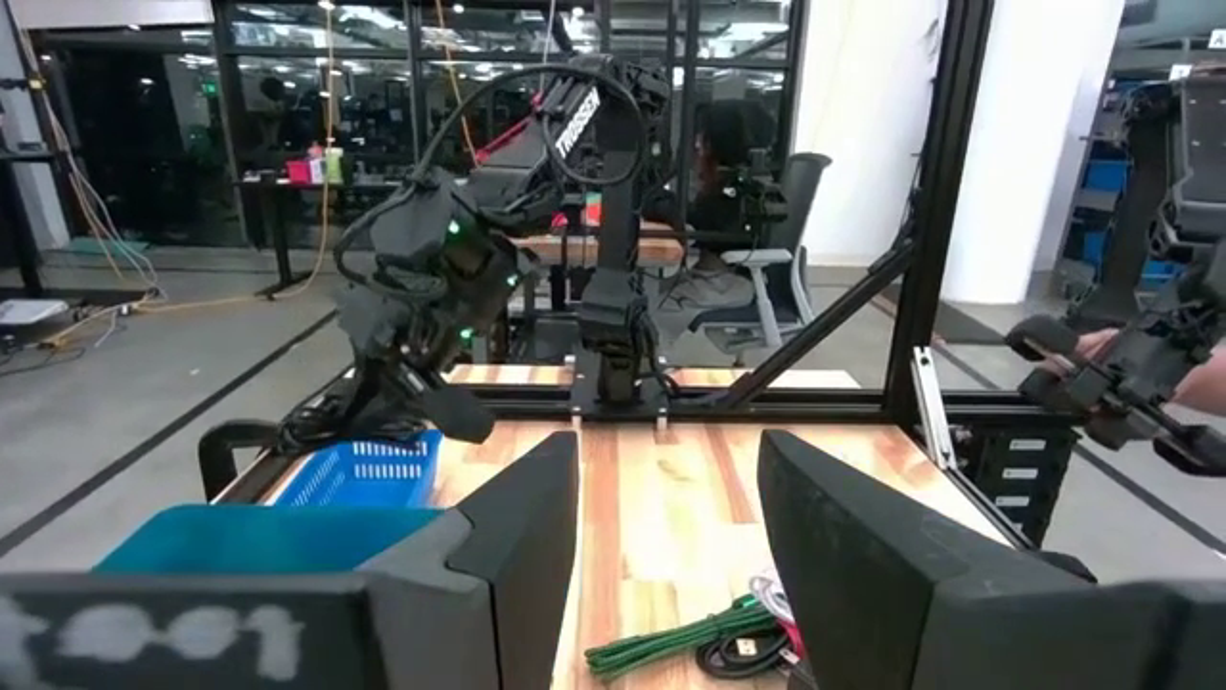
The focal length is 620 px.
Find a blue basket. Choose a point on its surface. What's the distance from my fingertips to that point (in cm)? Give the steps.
Where the fingertips would meet: pixel (674, 459), depth: about 11.0 cm
Blue basket: pixel (364, 472), depth: about 64.9 cm
Ahead = object depth - fingertip depth = 64.9 - 11.0 = 53.9 cm
Right of the fingertips: about -27.5 cm
Down from the fingertips: about 10.8 cm
Straight-line distance = sqrt(ahead^2 + right^2 + down^2) = sqrt(53.9^2 + (-27.5)^2 + 10.8^2) = 61.5 cm
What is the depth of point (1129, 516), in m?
2.20
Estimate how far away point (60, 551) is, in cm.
178.2
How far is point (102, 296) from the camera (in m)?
4.03
